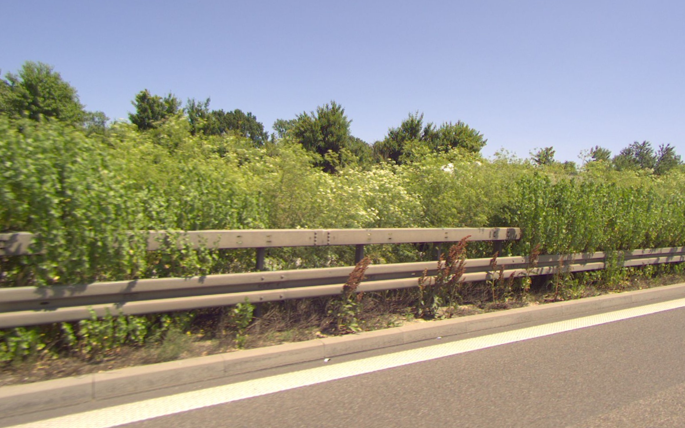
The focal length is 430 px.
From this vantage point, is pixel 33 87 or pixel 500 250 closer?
pixel 500 250

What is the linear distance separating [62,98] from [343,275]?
2832 cm

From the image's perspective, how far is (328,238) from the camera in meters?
5.28

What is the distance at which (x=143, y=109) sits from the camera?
29.3m

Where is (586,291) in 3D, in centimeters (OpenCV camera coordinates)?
(405, 123, 721)

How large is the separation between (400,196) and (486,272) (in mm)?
1642

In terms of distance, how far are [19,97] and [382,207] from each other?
2617 centimetres

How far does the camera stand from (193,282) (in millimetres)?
4210

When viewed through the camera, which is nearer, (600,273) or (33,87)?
(600,273)

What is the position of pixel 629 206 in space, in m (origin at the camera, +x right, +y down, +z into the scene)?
(5.81, -0.16, 8.77)

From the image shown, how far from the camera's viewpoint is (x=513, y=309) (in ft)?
19.5

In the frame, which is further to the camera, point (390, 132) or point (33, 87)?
point (390, 132)

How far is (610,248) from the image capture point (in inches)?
318

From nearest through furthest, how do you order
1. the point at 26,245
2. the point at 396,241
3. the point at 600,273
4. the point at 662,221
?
the point at 26,245 < the point at 396,241 < the point at 600,273 < the point at 662,221

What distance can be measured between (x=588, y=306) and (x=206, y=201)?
5890 millimetres

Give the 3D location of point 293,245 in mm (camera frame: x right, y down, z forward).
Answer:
(-566, 346, 5012)

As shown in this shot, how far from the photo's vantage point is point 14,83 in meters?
27.1

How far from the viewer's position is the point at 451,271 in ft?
17.9

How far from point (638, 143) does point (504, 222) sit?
238 feet

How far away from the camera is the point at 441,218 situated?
6.63 meters

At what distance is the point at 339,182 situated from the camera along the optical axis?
663 centimetres

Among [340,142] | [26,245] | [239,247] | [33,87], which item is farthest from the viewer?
[340,142]

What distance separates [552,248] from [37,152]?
7.08 m
